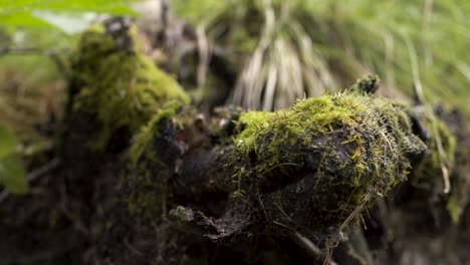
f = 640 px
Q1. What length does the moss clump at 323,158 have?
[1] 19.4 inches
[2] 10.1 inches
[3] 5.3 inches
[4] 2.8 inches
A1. 3

